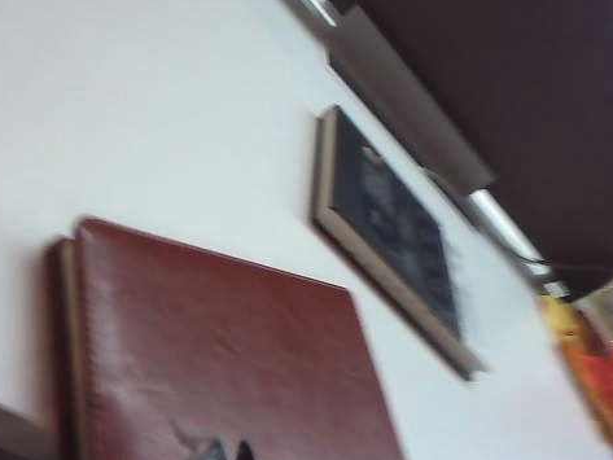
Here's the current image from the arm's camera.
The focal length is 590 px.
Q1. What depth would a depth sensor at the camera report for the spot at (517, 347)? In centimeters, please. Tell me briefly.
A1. The depth is 77.3 cm.

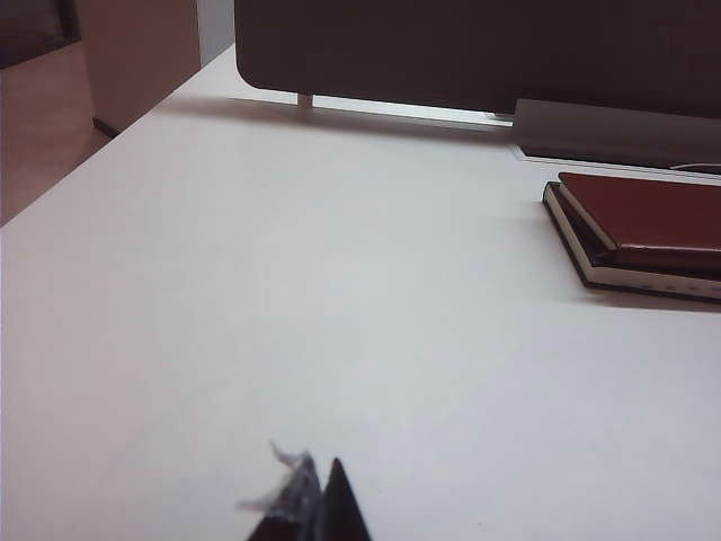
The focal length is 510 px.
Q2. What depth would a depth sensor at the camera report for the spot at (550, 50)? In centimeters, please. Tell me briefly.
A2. The depth is 72.7 cm.

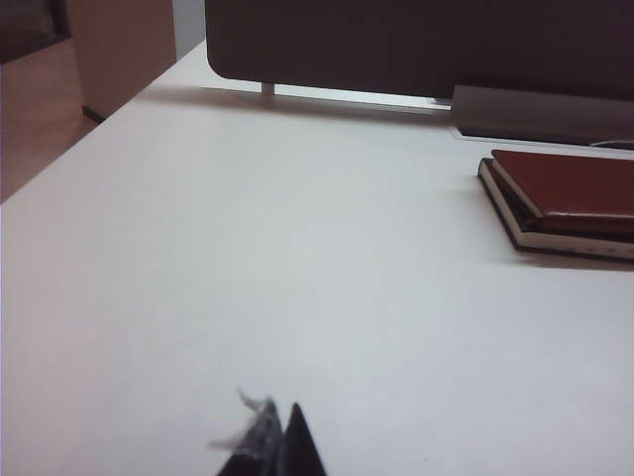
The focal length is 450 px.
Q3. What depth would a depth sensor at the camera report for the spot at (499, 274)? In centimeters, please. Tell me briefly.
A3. The depth is 39.0 cm.

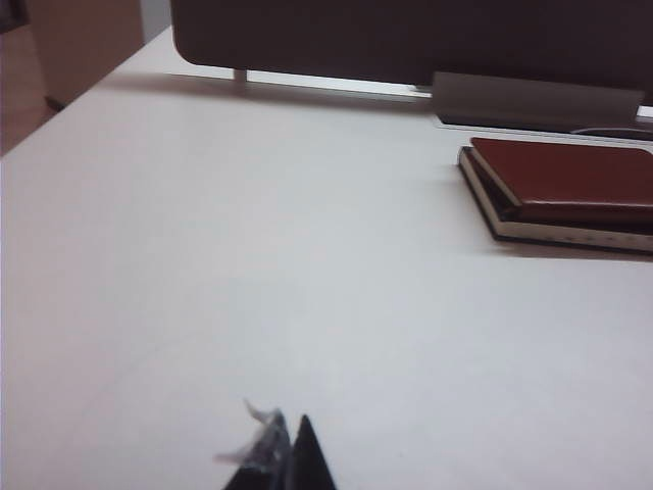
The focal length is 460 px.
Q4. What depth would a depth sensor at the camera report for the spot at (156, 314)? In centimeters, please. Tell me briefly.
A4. The depth is 30.6 cm.

